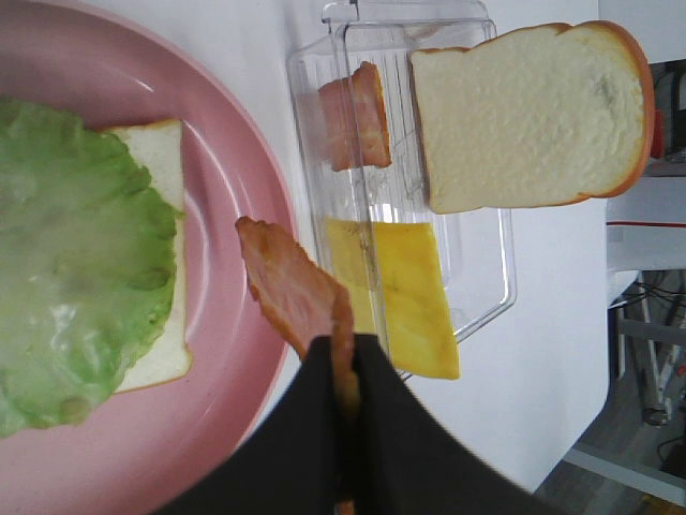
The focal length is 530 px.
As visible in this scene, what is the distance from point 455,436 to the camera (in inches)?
16.52

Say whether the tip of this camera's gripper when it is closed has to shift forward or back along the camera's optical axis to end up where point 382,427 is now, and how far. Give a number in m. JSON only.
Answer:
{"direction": "back", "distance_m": 0.041}

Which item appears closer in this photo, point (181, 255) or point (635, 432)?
point (181, 255)

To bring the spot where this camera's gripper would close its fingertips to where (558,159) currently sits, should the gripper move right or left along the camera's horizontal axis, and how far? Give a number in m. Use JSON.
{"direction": "right", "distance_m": 0.124}

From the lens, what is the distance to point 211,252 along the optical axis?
0.250 m

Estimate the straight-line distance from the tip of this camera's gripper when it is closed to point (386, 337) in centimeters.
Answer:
15.7

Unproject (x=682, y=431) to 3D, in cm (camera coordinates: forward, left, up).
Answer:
(297.9, -190.8, -110.5)

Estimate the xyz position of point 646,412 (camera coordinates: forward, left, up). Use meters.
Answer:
(2.666, -1.527, -0.891)

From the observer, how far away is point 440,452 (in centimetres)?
7.3

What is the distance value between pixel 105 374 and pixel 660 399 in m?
3.014

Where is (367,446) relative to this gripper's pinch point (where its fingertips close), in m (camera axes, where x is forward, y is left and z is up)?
(-0.043, -0.004, 0.000)

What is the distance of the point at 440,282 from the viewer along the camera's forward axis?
24.7 cm

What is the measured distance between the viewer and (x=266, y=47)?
27.5cm

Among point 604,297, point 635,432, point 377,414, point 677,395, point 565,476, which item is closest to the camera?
point 377,414

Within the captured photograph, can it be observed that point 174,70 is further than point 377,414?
Yes

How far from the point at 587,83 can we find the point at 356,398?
0.836ft

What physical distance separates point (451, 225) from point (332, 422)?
1.060ft

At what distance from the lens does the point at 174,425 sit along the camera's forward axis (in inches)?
9.54

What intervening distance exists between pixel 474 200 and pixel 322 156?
4.36 inches

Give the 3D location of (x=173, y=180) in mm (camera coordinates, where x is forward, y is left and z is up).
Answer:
(219, 69, 22)

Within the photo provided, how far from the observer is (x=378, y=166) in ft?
0.785

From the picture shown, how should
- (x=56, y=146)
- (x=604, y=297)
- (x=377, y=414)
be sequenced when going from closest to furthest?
1. (x=377, y=414)
2. (x=56, y=146)
3. (x=604, y=297)

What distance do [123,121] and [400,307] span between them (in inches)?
6.00

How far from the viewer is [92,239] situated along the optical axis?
0.635 feet

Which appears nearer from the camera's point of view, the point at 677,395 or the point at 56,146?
the point at 56,146

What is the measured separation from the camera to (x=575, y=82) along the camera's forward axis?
28.7 centimetres

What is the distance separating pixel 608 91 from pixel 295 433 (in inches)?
10.59
